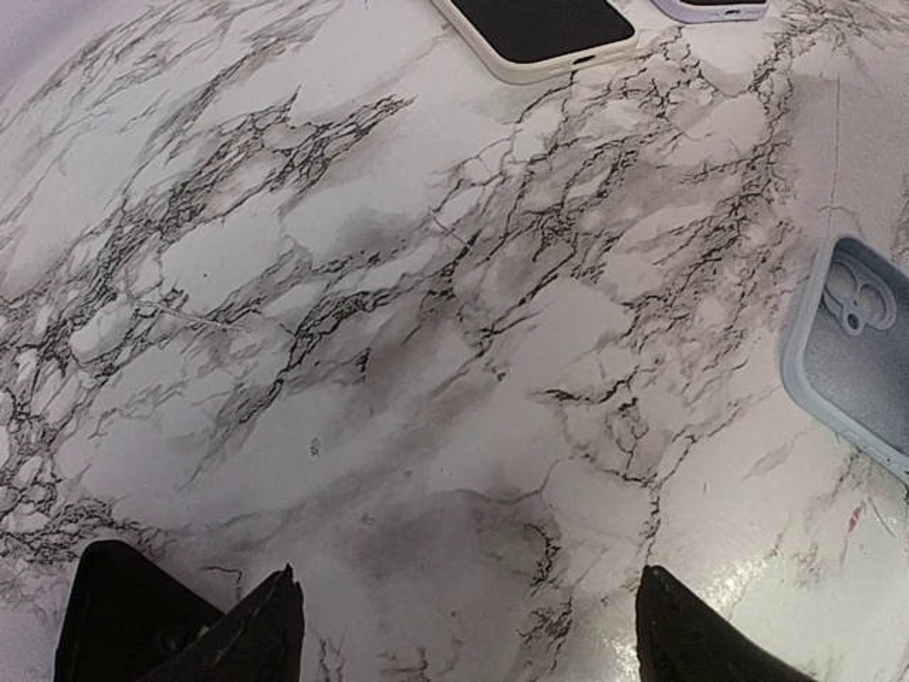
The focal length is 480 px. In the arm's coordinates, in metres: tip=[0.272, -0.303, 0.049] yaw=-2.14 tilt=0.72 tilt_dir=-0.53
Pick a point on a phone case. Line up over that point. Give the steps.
Phone case: pixel (847, 348)
Spot straight below the gripper: (473, 570)
Offset right in the picture ≈ 0.143 m
Offset up in the picture ≈ 0.064 m
Picture right, in the arm's axes = (cos(yaw), sin(yaw)) = (cos(-2.14), sin(-2.14)) = (-0.539, -0.842)
Picture up, in the arm's axes = (-sin(yaw), cos(yaw)) = (0.842, -0.539)
Move = offset right * picture right + offset up * picture up = 0.143 * (-0.539, -0.842) + 0.064 * (0.842, -0.539) = (-0.023, -0.155) m
Target = tip + move = (0.272, -0.303) + (-0.023, -0.155) = (0.249, -0.458) m
Distance to move = sqrt((-0.023)^2 + (-0.155)^2) = 0.157 m
Lined up to begin with (within 0.02 m)? 0.157 >= 0.02, so no
